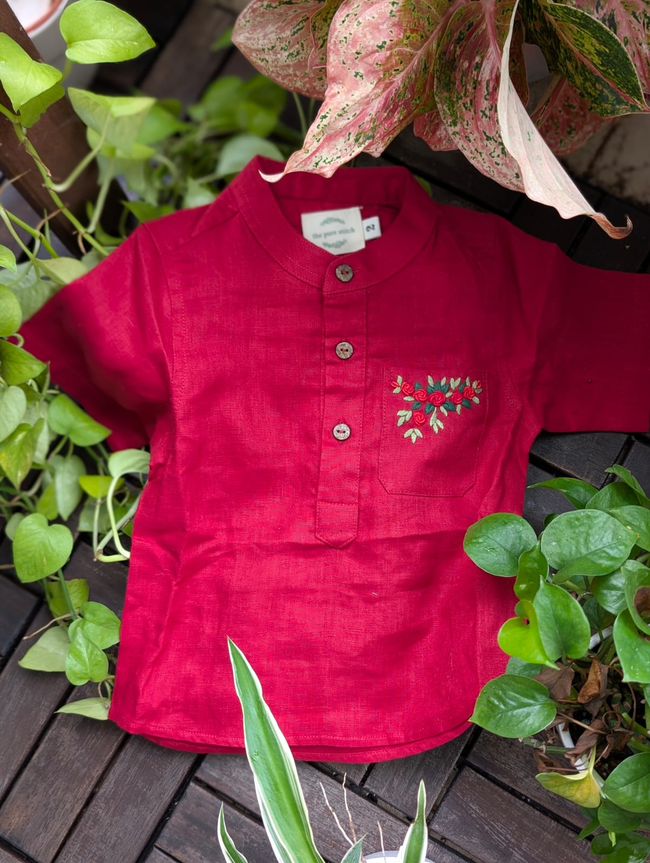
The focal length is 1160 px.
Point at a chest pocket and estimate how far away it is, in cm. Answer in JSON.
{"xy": [432, 430], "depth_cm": 90.0}
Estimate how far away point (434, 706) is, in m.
0.91
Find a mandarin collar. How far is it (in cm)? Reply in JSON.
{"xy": [332, 196], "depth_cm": 92.7}
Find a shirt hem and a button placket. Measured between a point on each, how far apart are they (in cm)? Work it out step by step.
Shirt hem: at (299, 749), depth ≈ 91.6 cm
Button placket: at (340, 414), depth ≈ 89.5 cm
Gap across the image ≈ 26.7 cm
Depth gap = 91.6 − 89.5 = 2.1 cm
Straight-line distance = √(gap across the image² + depth gap²) = √(26.7² + 2.1²) = 26.8 cm
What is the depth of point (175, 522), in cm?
93.3
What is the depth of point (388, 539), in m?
0.91
